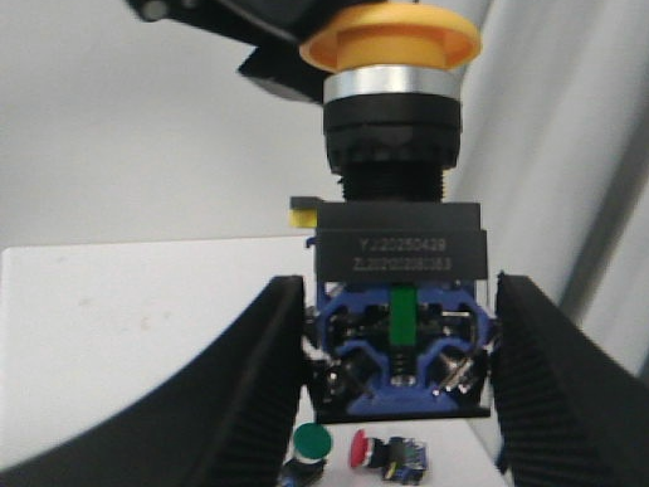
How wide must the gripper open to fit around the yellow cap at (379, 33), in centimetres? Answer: about 1.2cm
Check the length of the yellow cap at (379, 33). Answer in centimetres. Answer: about 3.5cm
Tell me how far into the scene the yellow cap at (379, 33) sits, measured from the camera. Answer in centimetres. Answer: about 12.4cm
